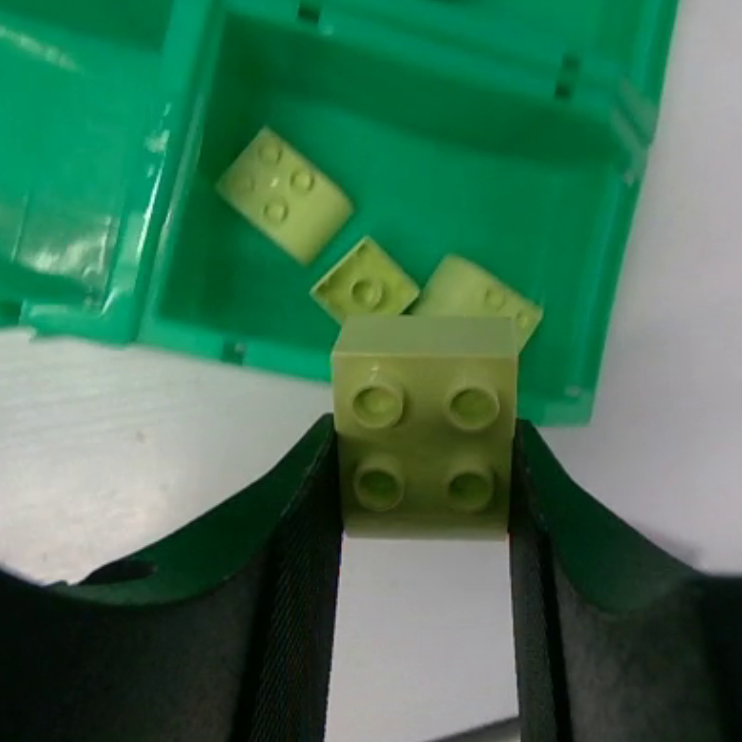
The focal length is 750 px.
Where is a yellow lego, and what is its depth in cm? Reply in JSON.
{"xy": [460, 288], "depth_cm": 31.1}
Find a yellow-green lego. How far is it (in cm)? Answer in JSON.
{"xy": [422, 384], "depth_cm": 12.6}
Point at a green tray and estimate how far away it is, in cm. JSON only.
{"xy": [67, 67], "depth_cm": 28.8}
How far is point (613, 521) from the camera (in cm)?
9.5
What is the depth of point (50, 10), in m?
0.268
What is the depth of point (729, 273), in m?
0.359
